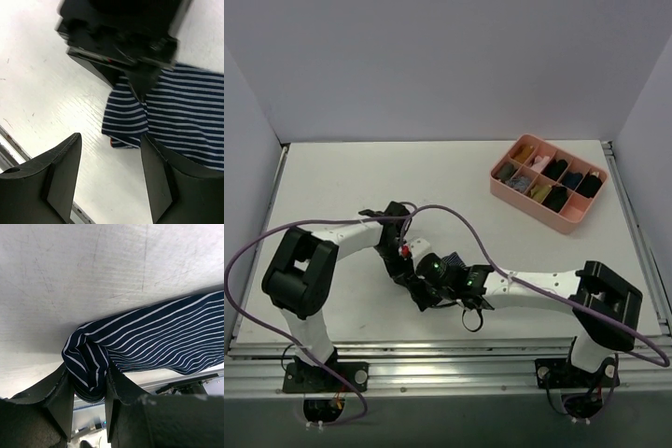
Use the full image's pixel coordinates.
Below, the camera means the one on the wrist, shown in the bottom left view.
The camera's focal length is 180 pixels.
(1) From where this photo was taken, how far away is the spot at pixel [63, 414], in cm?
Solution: 8.7 centimetres
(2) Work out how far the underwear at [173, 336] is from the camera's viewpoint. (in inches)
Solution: 5.9 inches
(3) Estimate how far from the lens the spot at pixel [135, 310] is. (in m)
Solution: 0.121 metres
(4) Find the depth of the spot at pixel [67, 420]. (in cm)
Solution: 9.7 centimetres
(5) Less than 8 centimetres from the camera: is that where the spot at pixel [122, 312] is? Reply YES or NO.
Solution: NO
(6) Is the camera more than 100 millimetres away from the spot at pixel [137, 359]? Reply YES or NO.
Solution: YES
